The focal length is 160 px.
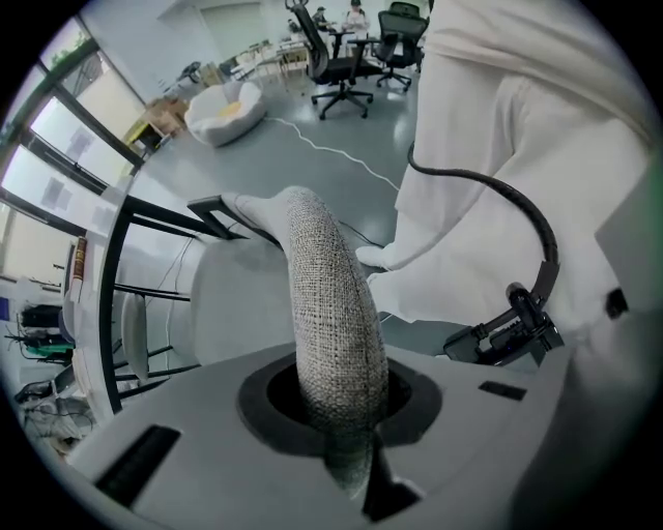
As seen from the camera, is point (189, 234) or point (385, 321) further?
point (189, 234)

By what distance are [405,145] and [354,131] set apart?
0.424 meters

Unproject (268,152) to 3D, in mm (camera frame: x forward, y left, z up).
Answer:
(1094, 546, 917)

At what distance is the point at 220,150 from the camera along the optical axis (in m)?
1.197

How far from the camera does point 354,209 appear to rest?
0.915m

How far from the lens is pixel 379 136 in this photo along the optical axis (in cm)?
102.9

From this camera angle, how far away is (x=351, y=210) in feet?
3.005

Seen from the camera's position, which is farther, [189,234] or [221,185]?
[221,185]

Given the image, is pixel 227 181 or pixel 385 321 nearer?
pixel 385 321

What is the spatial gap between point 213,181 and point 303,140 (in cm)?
86.7

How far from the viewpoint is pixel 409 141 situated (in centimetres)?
99.9

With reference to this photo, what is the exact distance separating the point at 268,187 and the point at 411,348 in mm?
1377

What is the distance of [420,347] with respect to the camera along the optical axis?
0.742 m

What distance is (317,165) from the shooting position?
101.1 centimetres

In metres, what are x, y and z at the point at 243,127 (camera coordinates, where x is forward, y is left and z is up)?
(1.119, 0.884, 1.320)

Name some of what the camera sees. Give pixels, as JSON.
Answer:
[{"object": "woven backrest", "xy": [326, 301]}]

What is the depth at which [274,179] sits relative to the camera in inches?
40.27

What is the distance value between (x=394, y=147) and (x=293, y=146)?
0.793m
